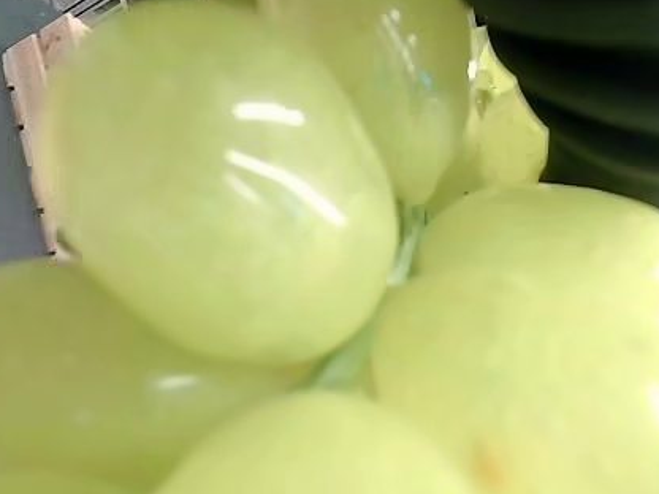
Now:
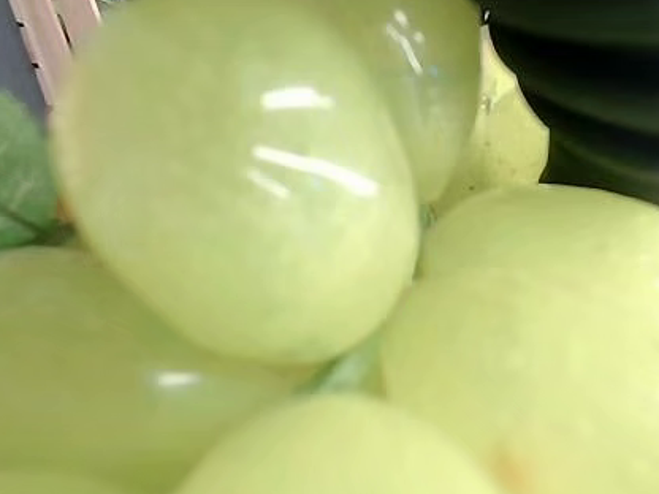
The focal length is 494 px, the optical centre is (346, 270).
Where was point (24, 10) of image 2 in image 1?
[17, 75]
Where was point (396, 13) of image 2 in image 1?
moved
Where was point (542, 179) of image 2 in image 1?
on the gripper
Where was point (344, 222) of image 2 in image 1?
moved
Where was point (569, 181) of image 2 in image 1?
on the gripper
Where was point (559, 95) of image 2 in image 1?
on the gripper
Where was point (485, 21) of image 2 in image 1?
on the gripper
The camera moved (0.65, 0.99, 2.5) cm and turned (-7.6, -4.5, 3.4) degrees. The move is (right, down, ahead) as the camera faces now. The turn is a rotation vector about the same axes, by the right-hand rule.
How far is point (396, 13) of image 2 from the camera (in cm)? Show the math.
Match in image 1: it moved, so can't triangulate
Estimated depth ≈ 6.1 cm
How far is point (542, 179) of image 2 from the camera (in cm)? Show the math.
Match in image 1: it moves with the camera, so can't triangulate
Estimated depth ≈ 8.4 cm
